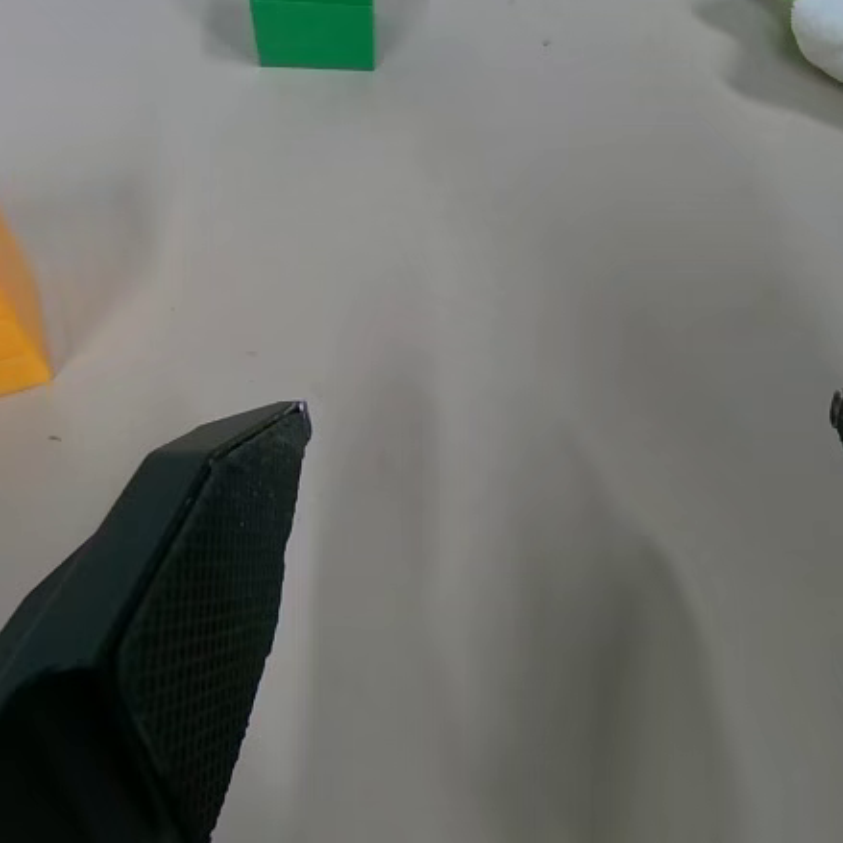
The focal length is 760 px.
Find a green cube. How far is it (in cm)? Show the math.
Location: (304, 35)
Edge pixels: (256, 32), (373, 38)
Span in the image = √((373 - 256)² + (38 - 32)²) = 117 px
True span ≈ 3.1 cm
Distance from the camera = focal length · true span / span in the image = 760 · 3.1 / 117 = 20.1 cm
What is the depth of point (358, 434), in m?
0.149
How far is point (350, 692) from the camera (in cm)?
12.1
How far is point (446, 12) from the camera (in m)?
0.240
